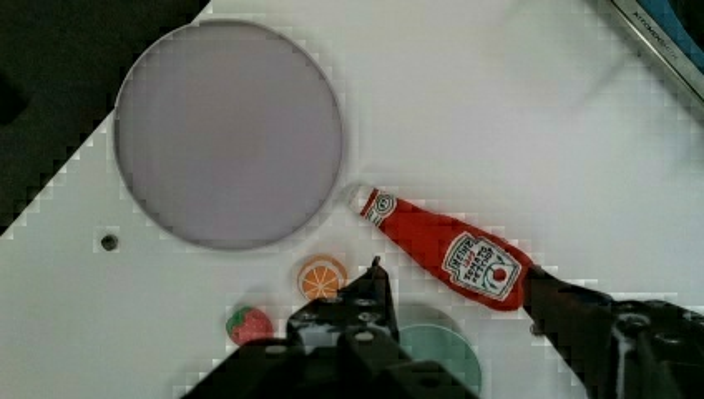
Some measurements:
<question>From where this photo was taken, how far away is the Ketchup at x=445, y=250 in cm?</question>
<answer>around 52.3 cm</answer>
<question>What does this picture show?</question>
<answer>A black gripper is over a white table holding a round lilac-grey plate or lid, a red ketchup container, an orange slice, a strawberry and a green cup.</answer>
<question>How long would a straight line from the point at x=454, y=175 to the point at x=497, y=123 be in cm?</question>
<answer>around 7.4 cm</answer>
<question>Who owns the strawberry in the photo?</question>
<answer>Can't tell from the photo.</answer>
<question>distance between the point at x=372, y=336 and the Ketchup at x=445, y=250 in cm?</question>
<answer>around 42.1 cm</answer>
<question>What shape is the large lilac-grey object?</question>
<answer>It is round, like a flat disc.</answer>
